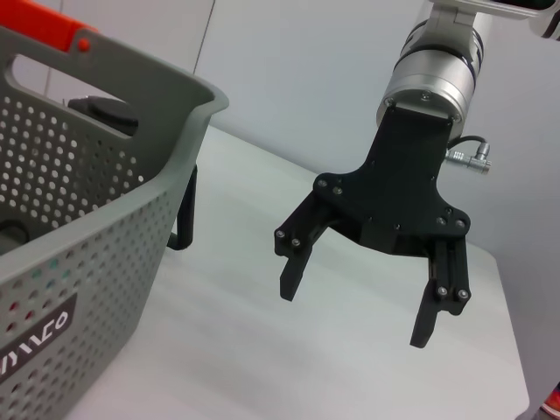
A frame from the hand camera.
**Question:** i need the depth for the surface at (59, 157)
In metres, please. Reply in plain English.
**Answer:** Estimated at 0.411 meters.

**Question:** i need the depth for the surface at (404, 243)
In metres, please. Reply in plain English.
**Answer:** Estimated at 0.329 meters.

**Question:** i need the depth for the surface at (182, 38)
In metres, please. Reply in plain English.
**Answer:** Estimated at 0.893 meters.

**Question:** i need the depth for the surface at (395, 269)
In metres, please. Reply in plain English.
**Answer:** Estimated at 0.664 meters.

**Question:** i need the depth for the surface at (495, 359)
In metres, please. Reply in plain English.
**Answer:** Estimated at 0.560 meters.

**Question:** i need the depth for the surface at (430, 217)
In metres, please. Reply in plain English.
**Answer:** Estimated at 0.322 meters.

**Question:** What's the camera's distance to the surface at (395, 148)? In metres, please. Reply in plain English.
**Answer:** Its depth is about 0.340 meters.

